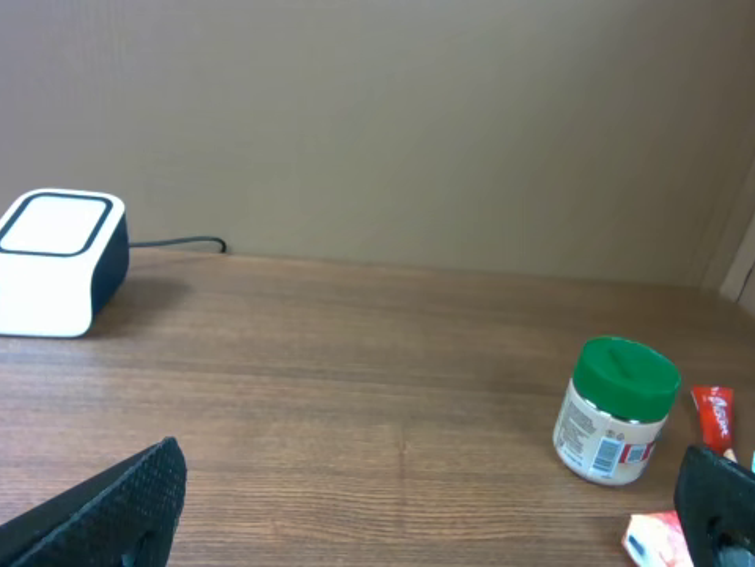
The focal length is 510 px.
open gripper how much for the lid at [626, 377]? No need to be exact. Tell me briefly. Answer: Just about 63 mm.
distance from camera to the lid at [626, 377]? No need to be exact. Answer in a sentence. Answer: I'd estimate 334 mm.
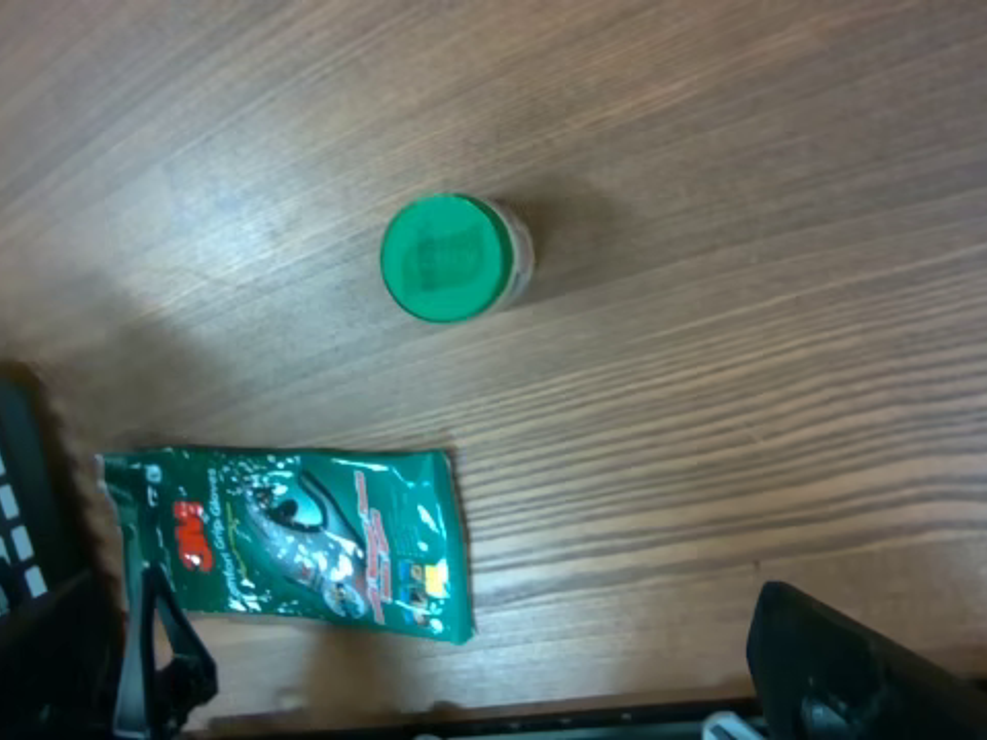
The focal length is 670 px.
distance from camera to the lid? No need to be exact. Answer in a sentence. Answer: I'd estimate 337 mm.
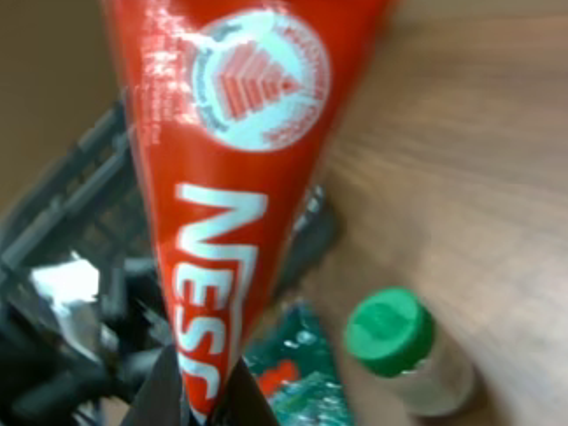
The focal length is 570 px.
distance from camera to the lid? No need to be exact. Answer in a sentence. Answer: I'd estimate 422 mm.
